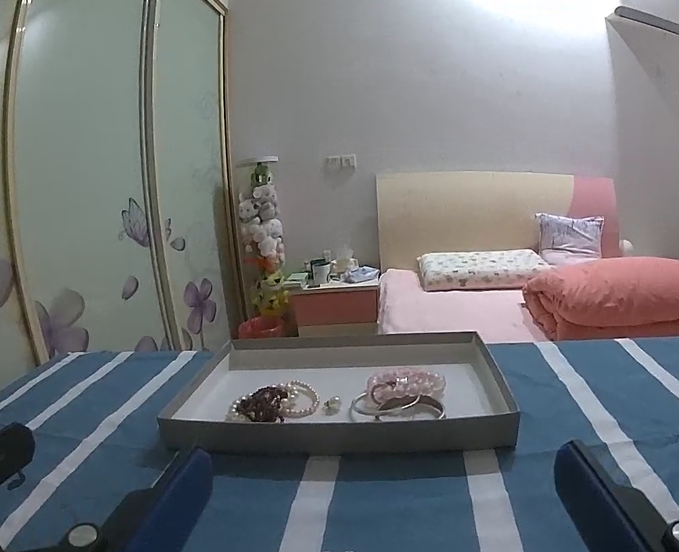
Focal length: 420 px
The camera's distance to point <176, 167> comes out to 1.82 m.
How much farther point <344, 231> is than point <422, 417> from the camera: 2.06 m.
The camera's distance to point <392, 226> comes out to 2.32 m.
Point <281, 228> has a depth from the camera of 2.33 m.
